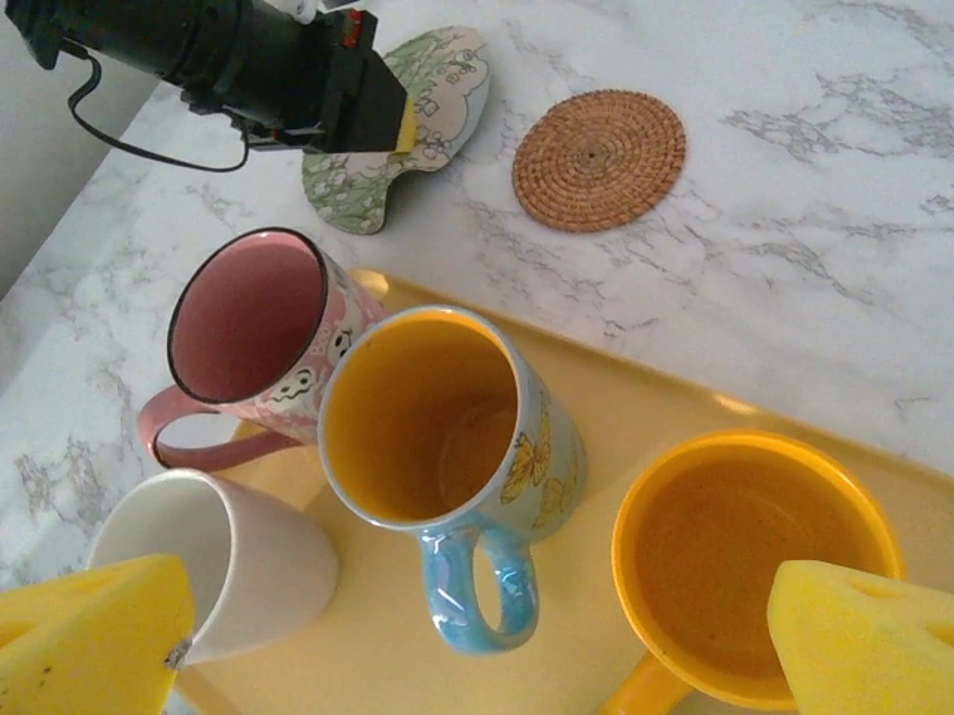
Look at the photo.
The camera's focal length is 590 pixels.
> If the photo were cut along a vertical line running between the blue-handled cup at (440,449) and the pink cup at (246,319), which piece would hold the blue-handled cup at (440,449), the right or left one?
right
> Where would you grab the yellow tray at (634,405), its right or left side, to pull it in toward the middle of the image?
left
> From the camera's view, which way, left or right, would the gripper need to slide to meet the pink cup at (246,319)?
left
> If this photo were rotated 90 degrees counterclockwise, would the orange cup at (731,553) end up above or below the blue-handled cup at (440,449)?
above
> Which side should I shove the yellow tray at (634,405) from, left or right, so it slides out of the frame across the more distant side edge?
right
